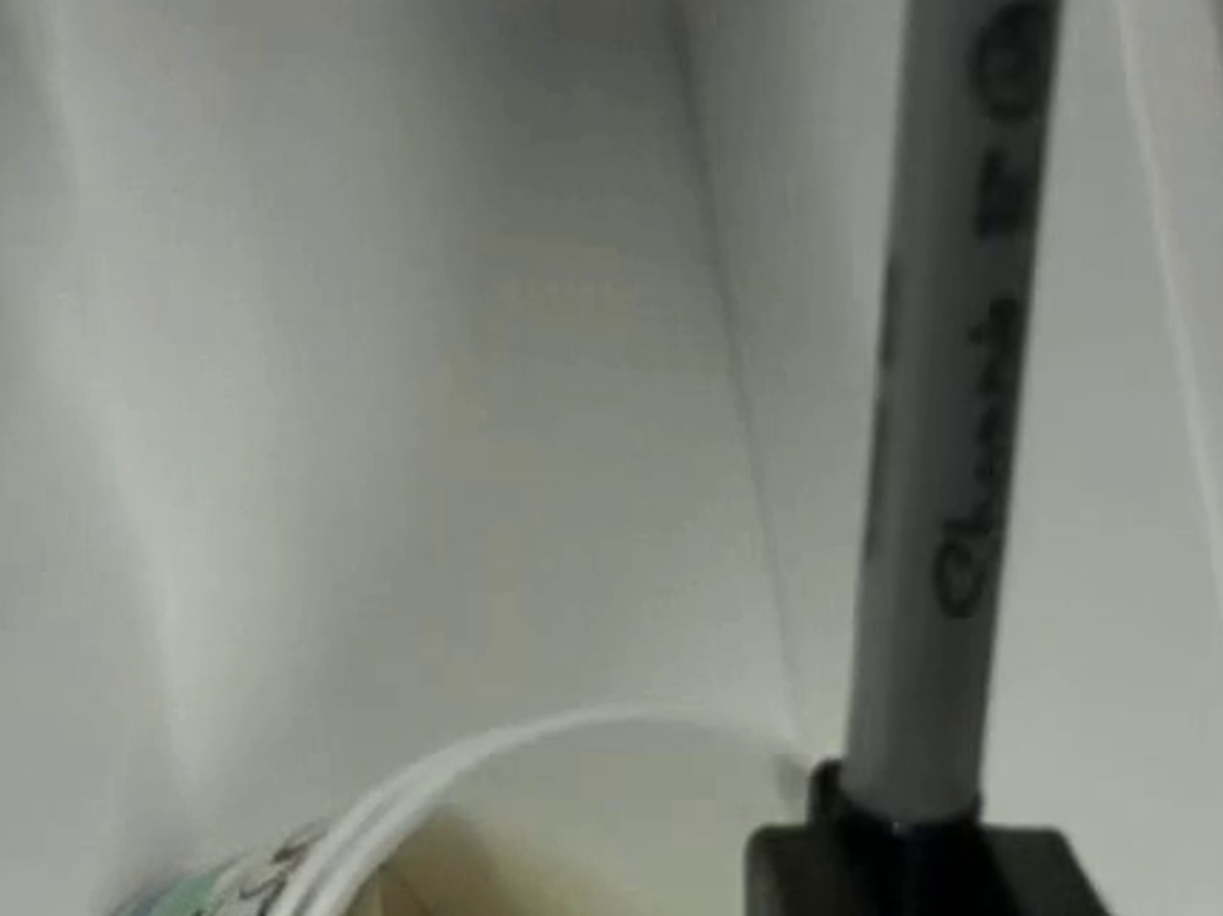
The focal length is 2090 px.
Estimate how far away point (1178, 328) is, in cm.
29.1
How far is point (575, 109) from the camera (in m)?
0.358
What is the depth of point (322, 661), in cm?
32.6
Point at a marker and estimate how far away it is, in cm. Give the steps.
Position in the image: (962, 291)
Endpoints: (887, 235), (1038, 248)
Apparent size = √((1038 − 887)² + (248 − 235)²) = 152 px
Physical size ≈ 1.1 cm
Depth = focal length × physical size ÷ apparent size = 2090 × 1.1 ÷ 152 = 15.1 cm
